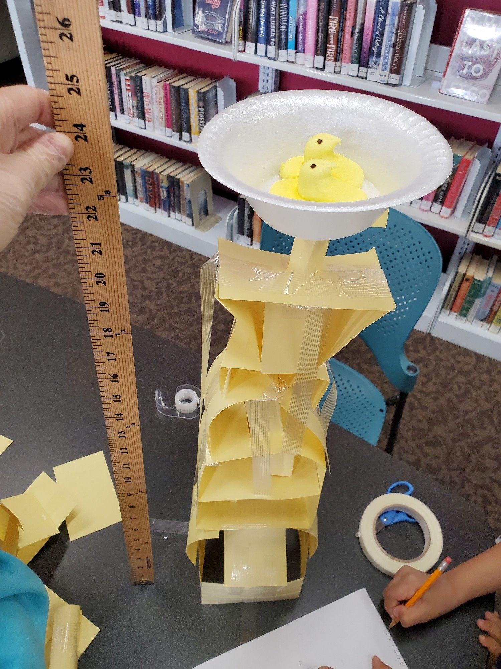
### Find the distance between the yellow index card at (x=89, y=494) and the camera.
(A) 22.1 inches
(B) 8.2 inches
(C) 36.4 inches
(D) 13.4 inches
C

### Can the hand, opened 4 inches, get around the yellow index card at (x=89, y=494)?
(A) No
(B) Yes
B

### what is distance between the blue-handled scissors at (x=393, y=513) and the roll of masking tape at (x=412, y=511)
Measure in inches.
1.0 inches

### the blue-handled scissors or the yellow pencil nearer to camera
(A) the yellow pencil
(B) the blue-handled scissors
A

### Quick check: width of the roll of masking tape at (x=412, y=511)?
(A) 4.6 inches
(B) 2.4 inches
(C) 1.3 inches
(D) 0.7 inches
A

